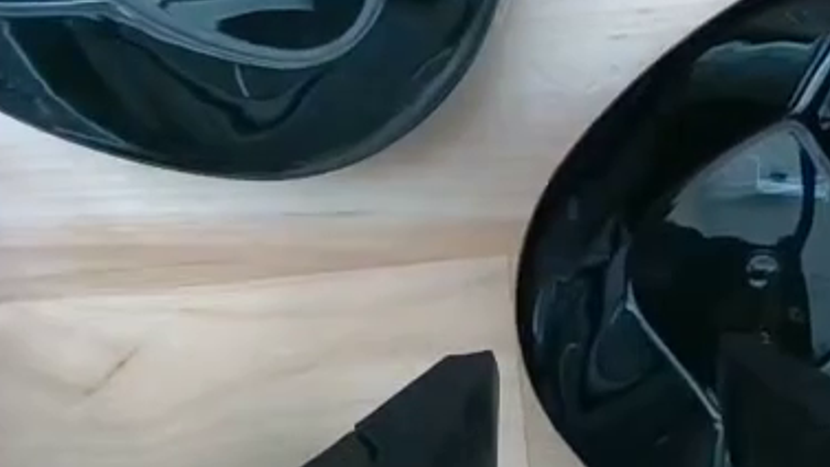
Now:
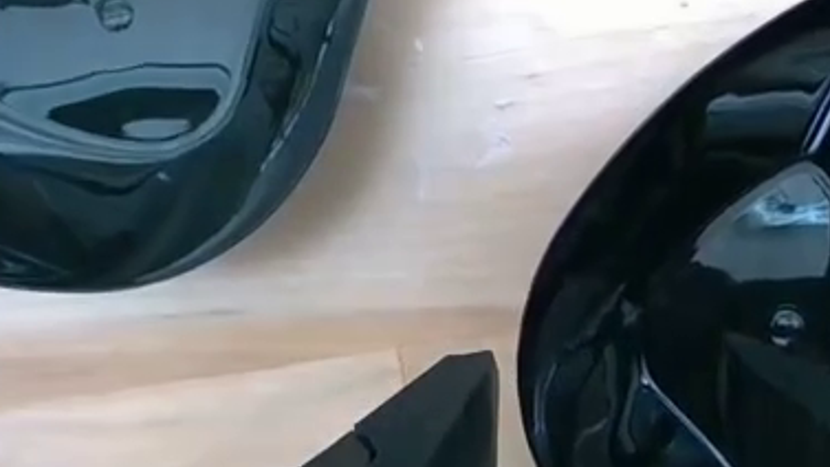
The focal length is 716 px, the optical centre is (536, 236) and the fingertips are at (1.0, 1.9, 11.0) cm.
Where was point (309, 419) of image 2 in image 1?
[423, 316]
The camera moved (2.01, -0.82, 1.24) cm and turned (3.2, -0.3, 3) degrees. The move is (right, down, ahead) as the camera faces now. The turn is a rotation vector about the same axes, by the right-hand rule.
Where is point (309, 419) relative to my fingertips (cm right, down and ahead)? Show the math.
Match in image 1: (423, 316)
Lens distortion: small
With the camera's turn undone = (423, 316) rotated by (-3.2, 0.3, -3) degrees = (431, 362)
Disparity in x = 431 - 309 = 122 px
Pixels from centre = 431 - 536 = -105 px
Depth = (focal length * move right - pixels from centre * move ahead) / disparity = (716 * 2.01 - (-105) * 1.24) / 122 = (1439.16 - (-130.2)) / 122 = 1569.36 / 122 = 12.9 cm
Right of the camera = (x - centre x) * depth / focal length = (309 - 536) * 12.9 / 716 = -4.1 cm
Down from the camera = (y - centre y) * depth / focal length = (419 - 236) * 12.9 / 716 = 3.3 cm
From the fingertips = (right, down, depth) - fingertips = (-4.1, 3.3, 12.9) - (1.0, 1.9, 11.0) = (-5.1, 1.4, 1.9) cm
Between the fingers? no
